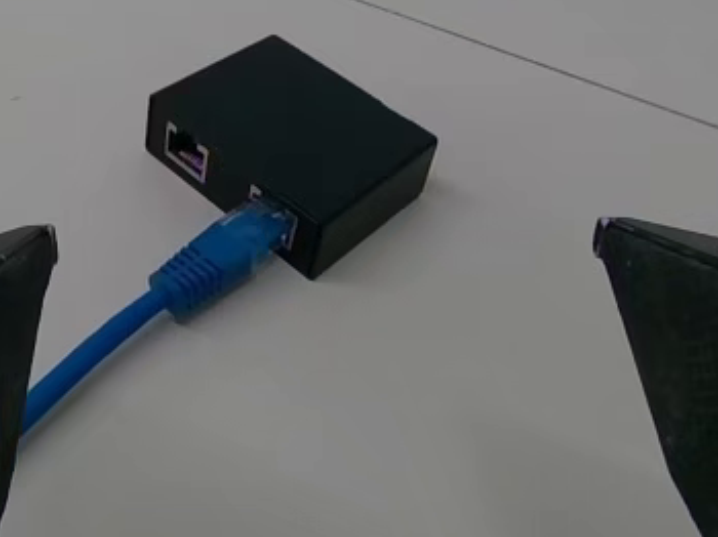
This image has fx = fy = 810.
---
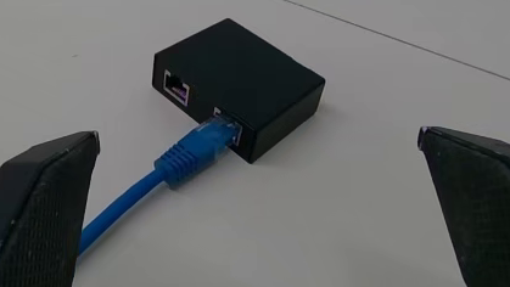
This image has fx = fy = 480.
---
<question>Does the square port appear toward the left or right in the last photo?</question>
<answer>left</answer>
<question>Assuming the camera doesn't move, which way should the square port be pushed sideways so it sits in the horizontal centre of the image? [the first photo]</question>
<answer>right</answer>
